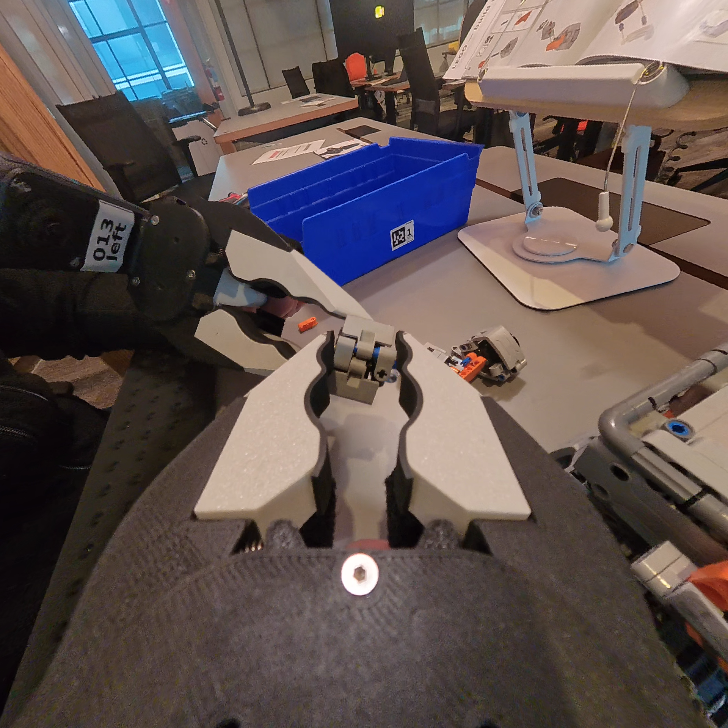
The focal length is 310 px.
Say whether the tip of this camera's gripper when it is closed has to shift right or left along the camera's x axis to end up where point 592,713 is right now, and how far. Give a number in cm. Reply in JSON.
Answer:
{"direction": "right", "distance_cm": 2.7}

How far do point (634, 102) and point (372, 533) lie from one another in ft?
1.135

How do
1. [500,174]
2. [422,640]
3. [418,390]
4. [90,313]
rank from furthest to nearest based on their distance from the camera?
[500,174]
[90,313]
[418,390]
[422,640]

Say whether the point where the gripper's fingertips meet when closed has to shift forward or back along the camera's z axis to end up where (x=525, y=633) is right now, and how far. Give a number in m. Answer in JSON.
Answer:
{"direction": "back", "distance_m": 0.109}

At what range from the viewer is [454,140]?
7.690 ft

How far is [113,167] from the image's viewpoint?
1.809 m

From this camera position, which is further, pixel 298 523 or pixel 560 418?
pixel 560 418

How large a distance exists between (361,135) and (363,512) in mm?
1442

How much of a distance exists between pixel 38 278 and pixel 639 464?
1.605 ft

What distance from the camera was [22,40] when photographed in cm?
288.4

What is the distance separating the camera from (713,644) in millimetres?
78

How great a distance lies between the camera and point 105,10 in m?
4.036

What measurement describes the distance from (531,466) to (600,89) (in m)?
0.307

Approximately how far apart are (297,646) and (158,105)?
20.067 feet

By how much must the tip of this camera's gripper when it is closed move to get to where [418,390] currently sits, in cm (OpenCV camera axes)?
(1.6, 2.3, -5.6)

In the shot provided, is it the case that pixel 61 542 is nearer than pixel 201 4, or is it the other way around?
pixel 61 542

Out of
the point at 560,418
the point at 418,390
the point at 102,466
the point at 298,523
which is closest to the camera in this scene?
the point at 298,523

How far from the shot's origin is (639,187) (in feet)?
0.921

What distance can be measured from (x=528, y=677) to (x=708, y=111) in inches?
12.19

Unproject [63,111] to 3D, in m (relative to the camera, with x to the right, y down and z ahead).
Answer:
(-1.684, -1.414, 1.711)

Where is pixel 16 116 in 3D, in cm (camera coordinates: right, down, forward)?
(-52.6, -37.4, 46.2)

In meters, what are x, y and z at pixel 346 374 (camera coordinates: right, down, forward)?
(-0.008, 0.005, 0.143)

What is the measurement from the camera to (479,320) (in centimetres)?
32.7

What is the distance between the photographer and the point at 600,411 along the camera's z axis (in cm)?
23.2

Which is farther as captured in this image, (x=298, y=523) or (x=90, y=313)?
(x=90, y=313)

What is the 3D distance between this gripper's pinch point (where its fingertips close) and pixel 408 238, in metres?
0.337

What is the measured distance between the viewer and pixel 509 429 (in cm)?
8.2
